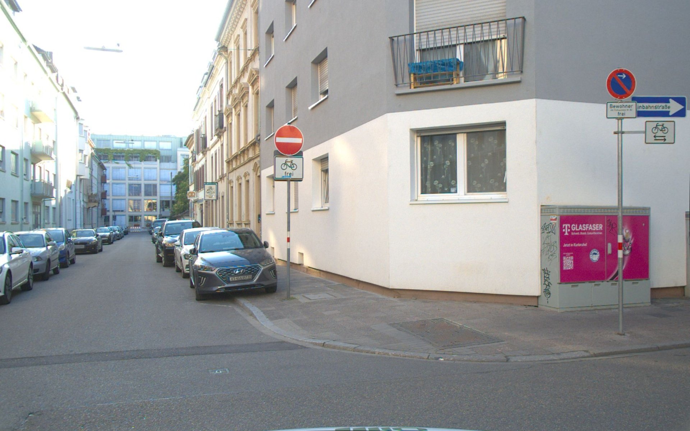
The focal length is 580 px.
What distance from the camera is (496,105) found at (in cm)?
1017

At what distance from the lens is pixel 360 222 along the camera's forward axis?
12650 mm

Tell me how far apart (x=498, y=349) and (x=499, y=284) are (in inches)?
120

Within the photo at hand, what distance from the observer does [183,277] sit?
60.3 ft

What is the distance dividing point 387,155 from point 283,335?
4.06 m

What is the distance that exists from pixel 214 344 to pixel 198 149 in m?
46.8

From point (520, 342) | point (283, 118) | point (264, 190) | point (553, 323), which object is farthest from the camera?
point (264, 190)

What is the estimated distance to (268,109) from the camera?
22361 mm

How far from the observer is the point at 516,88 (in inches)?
394

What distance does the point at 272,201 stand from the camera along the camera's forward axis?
882 inches

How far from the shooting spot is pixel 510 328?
8356 millimetres

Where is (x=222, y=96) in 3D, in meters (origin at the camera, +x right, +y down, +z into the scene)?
(-7.86, -6.77, 35.64)

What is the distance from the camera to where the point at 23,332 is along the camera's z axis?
9.01 m

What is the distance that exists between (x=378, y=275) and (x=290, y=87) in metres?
9.23

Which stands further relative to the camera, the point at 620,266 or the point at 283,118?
the point at 283,118

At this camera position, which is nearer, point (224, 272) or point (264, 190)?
point (224, 272)

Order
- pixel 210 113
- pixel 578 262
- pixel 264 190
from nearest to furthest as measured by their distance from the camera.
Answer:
pixel 578 262 → pixel 264 190 → pixel 210 113

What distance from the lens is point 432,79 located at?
10.8m

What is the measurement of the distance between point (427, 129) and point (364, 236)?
107 inches

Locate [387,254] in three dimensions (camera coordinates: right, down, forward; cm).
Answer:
(72, 78, 1126)

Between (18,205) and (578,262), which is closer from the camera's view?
(578,262)

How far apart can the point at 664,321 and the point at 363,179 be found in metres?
6.14

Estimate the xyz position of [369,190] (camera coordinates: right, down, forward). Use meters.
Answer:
(0.40, -0.43, 12.16)
